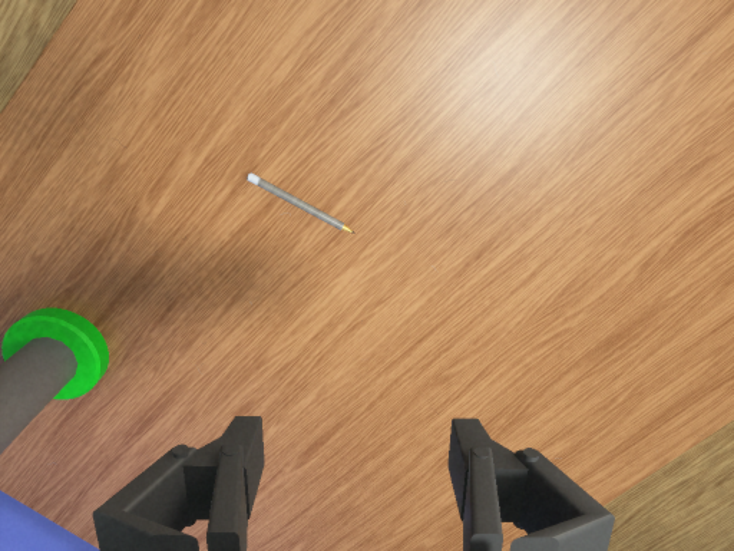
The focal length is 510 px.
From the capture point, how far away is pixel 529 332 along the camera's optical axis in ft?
1.578

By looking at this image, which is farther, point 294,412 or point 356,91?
point 294,412

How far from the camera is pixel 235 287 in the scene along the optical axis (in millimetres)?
464

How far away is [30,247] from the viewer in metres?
0.450

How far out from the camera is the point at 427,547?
0.584 m

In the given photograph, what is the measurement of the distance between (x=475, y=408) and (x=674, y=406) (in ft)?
0.660

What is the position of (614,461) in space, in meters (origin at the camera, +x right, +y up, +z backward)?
(0.262, -0.197, -0.538)

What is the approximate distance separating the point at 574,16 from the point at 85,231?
1.434ft

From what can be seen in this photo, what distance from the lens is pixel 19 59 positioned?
1.072m

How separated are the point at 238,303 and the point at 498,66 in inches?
11.82

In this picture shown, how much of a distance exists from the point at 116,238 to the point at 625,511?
5.449ft

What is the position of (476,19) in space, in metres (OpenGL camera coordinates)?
(0.083, 0.193, -0.383)

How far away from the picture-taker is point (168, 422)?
52.0 cm

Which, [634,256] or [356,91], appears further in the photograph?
[634,256]

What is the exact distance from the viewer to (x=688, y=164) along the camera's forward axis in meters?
0.423

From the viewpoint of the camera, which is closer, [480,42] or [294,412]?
[480,42]

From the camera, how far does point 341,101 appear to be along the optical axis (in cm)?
40.4

